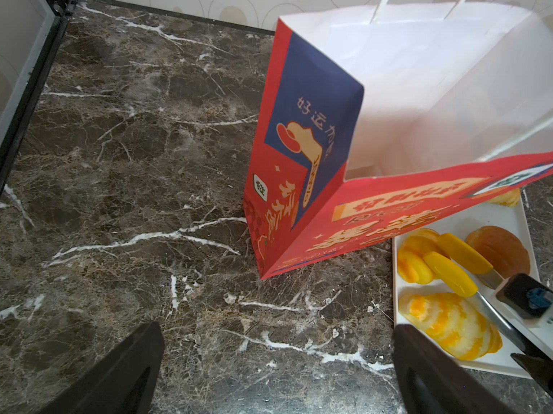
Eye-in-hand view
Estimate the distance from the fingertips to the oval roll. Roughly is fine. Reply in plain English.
Measured at the fingertips, my distance to the oval roll is 34 centimetres.

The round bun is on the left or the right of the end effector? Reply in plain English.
To line up with the round bun, the gripper must shift right.

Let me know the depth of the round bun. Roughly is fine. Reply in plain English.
Relative to the camera, the round bun sits at a depth of 38 centimetres.

